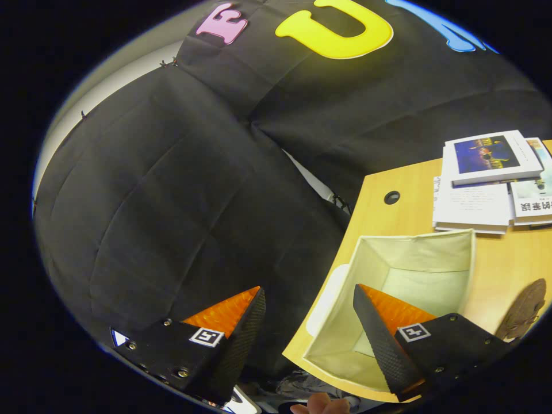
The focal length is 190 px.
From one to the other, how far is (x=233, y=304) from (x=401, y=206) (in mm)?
538

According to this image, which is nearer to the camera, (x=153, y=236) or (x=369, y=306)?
(x=369, y=306)

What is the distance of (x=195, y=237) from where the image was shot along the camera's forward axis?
26.24 inches

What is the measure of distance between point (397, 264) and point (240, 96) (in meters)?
0.914

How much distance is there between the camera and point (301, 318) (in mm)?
785

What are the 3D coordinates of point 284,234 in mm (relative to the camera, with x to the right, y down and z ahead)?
(37, 138, 811)

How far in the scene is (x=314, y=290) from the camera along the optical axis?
2.732 ft

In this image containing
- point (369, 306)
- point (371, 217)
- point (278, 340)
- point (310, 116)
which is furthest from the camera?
point (278, 340)

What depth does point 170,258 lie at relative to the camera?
611 mm

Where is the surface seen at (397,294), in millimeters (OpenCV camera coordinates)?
(249, 214, 298)

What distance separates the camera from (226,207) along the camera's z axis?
0.730 meters

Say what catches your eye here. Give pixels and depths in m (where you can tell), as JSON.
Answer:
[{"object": "storage box", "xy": [426, 288], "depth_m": 0.250}, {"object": "wooden desk", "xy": [510, 264]}, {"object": "black cloth wall", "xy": [176, 190], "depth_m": 0.655}]

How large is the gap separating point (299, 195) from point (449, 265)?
698 mm

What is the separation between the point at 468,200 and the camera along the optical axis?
224 millimetres

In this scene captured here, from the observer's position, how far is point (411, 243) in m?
0.227

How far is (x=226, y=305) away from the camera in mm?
106

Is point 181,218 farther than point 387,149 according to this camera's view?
Yes

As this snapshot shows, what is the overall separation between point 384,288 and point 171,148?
0.883 m
